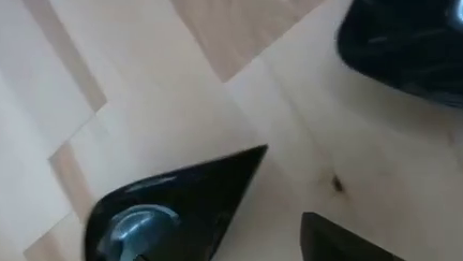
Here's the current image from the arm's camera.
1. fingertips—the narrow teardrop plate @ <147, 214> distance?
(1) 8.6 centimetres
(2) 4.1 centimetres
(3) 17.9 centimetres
2
